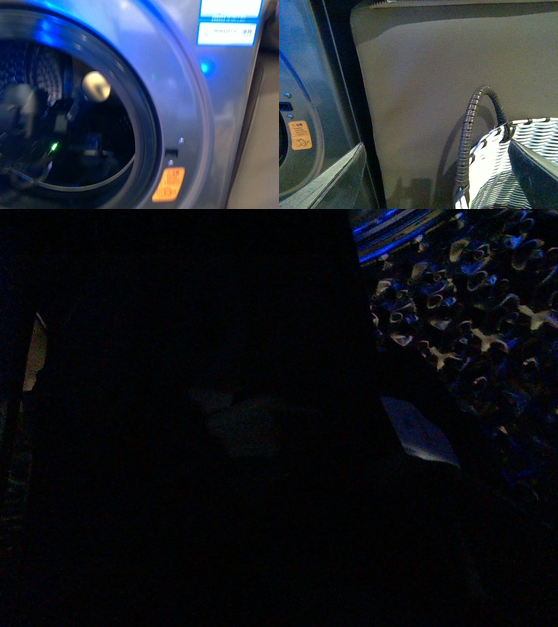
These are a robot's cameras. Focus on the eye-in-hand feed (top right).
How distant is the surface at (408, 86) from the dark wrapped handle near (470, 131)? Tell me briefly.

Approximately 5.1 inches.

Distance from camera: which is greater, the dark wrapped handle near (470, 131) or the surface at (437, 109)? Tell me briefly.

It would be the surface at (437, 109).

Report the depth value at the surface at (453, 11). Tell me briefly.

The depth is 8.6 inches.

